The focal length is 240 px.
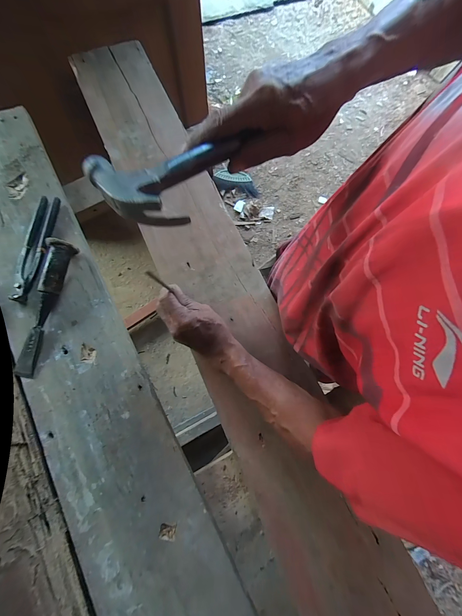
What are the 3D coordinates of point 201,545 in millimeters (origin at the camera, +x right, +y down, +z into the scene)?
(-43, 346, 354)

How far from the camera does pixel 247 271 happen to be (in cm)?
46.9

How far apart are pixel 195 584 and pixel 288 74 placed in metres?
0.619

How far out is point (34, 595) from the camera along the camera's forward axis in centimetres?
33.7

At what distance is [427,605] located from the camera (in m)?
0.341

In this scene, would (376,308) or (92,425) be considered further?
(92,425)

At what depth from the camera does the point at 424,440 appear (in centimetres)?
16.4

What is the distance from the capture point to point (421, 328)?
15.4 cm

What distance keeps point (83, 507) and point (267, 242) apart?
1356 millimetres

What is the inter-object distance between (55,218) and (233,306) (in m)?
0.400

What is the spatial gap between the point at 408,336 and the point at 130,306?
136.3cm

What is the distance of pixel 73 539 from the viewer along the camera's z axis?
35.4 cm

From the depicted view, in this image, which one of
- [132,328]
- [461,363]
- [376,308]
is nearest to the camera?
[461,363]

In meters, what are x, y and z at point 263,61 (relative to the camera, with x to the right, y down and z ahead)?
(0.258, -1.963, 1.934)

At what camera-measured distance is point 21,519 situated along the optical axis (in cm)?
36.0

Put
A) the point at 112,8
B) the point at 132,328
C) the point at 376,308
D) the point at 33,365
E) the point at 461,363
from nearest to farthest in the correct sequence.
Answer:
1. the point at 461,363
2. the point at 376,308
3. the point at 33,365
4. the point at 112,8
5. the point at 132,328

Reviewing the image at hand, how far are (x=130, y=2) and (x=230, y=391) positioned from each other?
1297 mm

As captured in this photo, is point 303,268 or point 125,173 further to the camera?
point 303,268

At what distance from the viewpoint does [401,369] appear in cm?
17.8

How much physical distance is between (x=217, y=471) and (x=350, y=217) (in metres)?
0.428

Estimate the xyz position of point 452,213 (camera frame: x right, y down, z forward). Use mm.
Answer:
(116, -49, 128)

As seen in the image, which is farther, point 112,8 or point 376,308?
point 112,8

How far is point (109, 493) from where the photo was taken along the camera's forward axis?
0.367 meters
